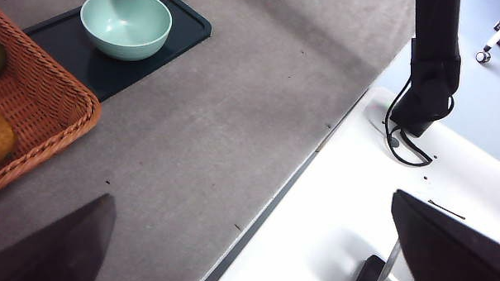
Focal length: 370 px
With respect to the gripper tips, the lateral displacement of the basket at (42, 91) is 25.8 centimetres left.
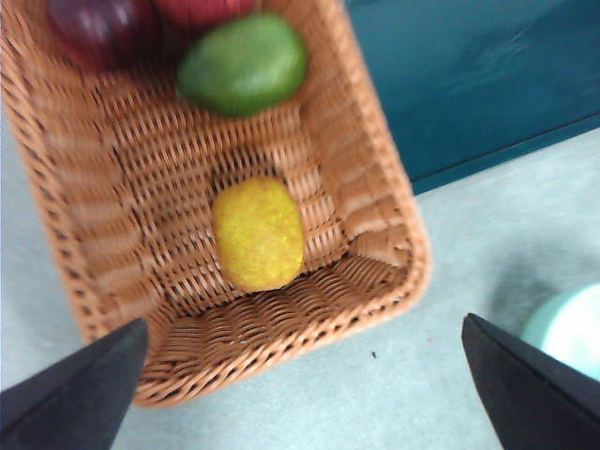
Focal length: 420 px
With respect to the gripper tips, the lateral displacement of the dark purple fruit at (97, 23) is 11.7 centimetres left.
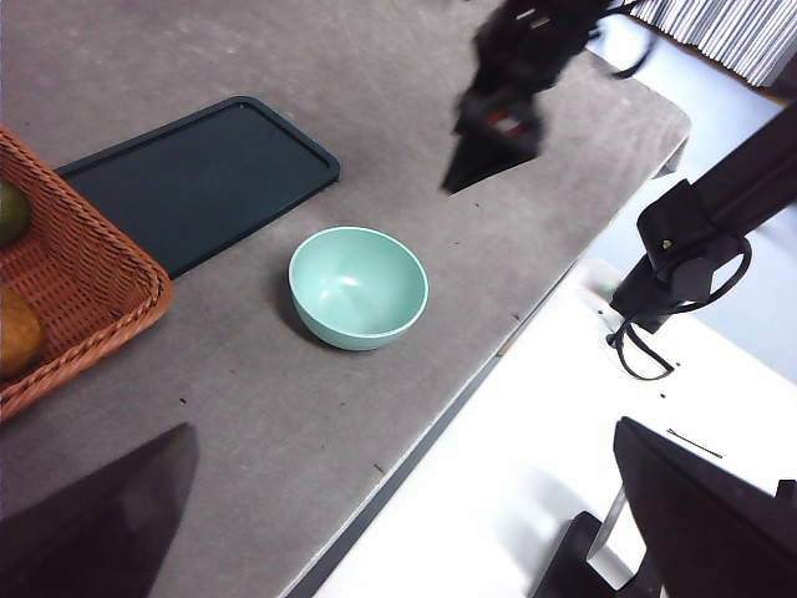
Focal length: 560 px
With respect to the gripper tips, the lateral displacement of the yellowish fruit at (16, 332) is 26.4 centimetres left.
